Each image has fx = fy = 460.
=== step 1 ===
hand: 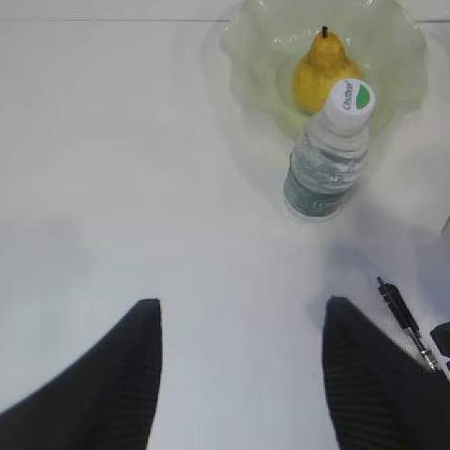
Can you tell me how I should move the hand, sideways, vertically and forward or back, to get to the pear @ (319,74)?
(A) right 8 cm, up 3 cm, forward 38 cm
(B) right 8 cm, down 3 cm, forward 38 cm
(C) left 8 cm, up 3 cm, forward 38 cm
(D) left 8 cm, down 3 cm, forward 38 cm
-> A
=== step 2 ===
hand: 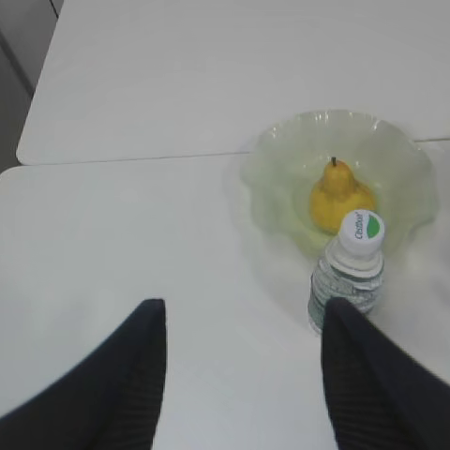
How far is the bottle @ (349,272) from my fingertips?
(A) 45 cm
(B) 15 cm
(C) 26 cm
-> C
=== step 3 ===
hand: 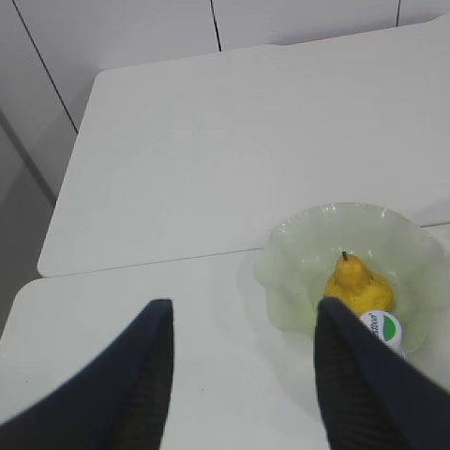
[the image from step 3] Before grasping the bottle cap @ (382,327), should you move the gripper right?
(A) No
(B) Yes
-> B
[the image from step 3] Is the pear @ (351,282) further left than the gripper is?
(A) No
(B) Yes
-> A
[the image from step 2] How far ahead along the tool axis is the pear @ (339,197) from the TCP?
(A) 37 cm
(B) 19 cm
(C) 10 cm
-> A
